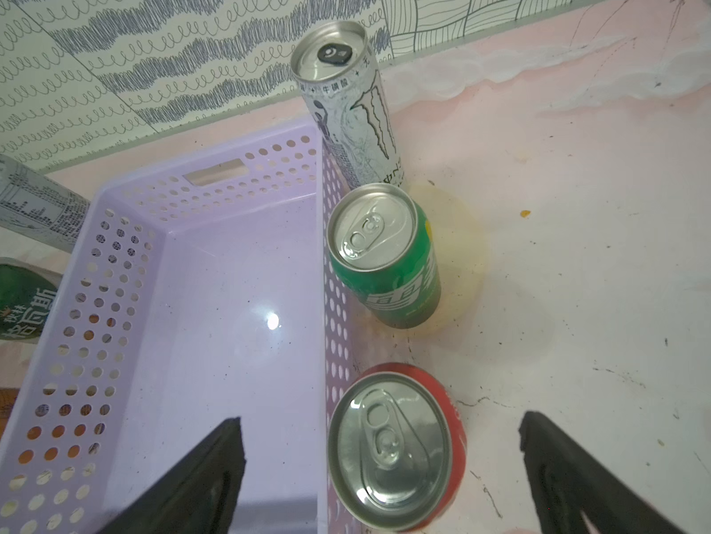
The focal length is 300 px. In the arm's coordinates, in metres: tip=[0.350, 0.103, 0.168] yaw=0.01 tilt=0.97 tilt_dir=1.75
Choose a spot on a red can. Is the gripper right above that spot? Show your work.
Red can: pixel (391, 448)
Where the gripper would land: (402, 432)
Gap right in the picture ≈ -0.005 m
Gap up in the picture ≈ -0.005 m
Picture right, in the arm's axes = (cos(yaw), sin(yaw)) = (cos(0.01), sin(0.01)) = (1.000, 0.010)
Picture up, in the arm's axes = (-sin(yaw), cos(yaw)) = (-0.010, 1.000)
Move = gap right × picture right + gap up × picture up = -0.005 × (1.000, 0.010) + (-0.005) × (-0.010, 1.000) = (-0.005, -0.005) m
New position = tip + move = (0.350, 0.103) + (-0.005, -0.005) = (0.345, 0.098) m
Distance to move = √((-0.005)² + (-0.005)²) = 0.007 m
Lined up (within 0.02 m)? 0.007 < 0.02, so yes
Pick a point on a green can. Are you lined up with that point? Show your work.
Green can: pixel (382, 255)
Where the gripper would land: (402, 432)
Gap right in the picture ≈ -0.008 m
Gap up in the picture ≈ 0.080 m
Picture right, in the arm's axes = (cos(yaw), sin(yaw)) = (cos(0.01), sin(0.01)) = (1.000, 0.010)
Picture up, in the arm's axes = (-sin(yaw), cos(yaw)) = (-0.010, 1.000)
Move = gap right × picture right + gap up × picture up = -0.008 × (1.000, 0.010) + 0.080 × (-0.010, 1.000) = (-0.009, 0.080) m
New position = tip + move = (0.350, 0.103) + (-0.009, 0.080) = (0.341, 0.183) m
Distance to move = √((-0.009)² + 0.080²) = 0.081 m
Lined up (within 0.02 m)? 0.081 ≥ 0.02, so no
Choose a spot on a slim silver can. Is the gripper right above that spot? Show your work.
Slim silver can: pixel (349, 106)
Where the gripper would land: (402, 432)
Gap right in the picture ≈ -0.027 m
Gap up in the picture ≈ 0.179 m
Picture right, in the arm's axes = (cos(yaw), sin(yaw)) = (cos(0.01), sin(0.01)) = (1.000, 0.010)
Picture up, in the arm's axes = (-sin(yaw), cos(yaw)) = (-0.010, 1.000)
Move = gap right × picture right + gap up × picture up = -0.027 × (1.000, 0.010) + 0.179 × (-0.010, 1.000) = (-0.029, 0.179) m
New position = tip + move = (0.350, 0.103) + (-0.029, 0.179) = (0.321, 0.282) m
Distance to move = √((-0.029)² + 0.179²) = 0.181 m
Lined up (within 0.02 m)? 0.181 ≥ 0.02, so no
